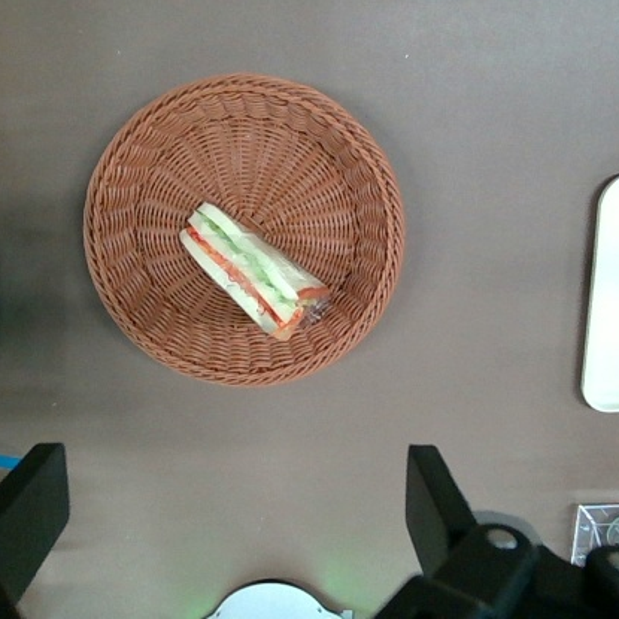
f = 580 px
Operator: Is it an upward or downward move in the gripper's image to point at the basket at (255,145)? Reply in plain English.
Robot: Camera frame says up.
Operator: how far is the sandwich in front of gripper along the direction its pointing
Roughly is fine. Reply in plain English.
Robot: Approximately 13 inches.
